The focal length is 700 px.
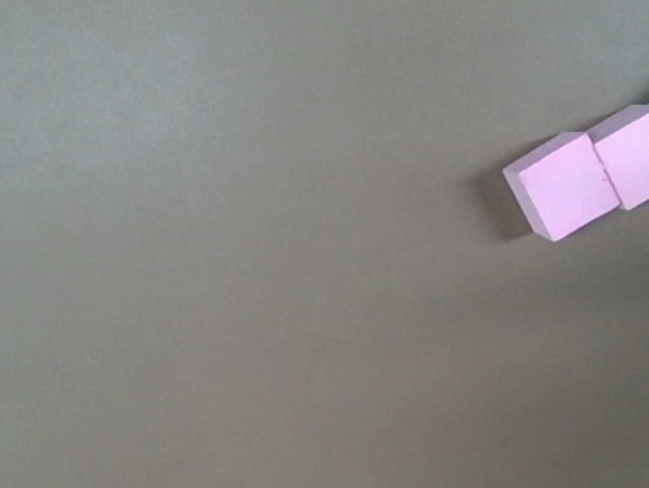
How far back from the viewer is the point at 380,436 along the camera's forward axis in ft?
2.108

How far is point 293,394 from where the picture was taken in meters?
0.638

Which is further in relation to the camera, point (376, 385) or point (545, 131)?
point (376, 385)

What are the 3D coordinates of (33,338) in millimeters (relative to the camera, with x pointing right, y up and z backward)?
(-264, -87, -635)

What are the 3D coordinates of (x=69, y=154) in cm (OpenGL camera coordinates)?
(-21.7, 7.6, -60.8)

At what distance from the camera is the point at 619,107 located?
1.940 feet

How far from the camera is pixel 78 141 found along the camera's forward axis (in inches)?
23.86

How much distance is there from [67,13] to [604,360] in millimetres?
552

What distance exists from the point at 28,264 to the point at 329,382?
28.9 centimetres

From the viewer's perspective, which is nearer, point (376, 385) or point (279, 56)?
point (279, 56)

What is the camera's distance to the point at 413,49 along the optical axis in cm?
58.7

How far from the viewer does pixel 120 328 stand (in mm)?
632

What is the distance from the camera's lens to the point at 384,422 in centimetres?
64.0

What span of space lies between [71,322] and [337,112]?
301mm

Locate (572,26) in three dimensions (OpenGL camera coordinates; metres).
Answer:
(0.204, 0.178, -0.582)

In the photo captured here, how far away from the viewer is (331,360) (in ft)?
2.073

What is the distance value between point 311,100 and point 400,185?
0.103 meters

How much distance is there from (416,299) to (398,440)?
13.6 centimetres

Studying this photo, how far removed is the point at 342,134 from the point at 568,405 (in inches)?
12.66

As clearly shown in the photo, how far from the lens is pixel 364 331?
2.058 feet

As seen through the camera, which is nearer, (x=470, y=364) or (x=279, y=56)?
(x=279, y=56)
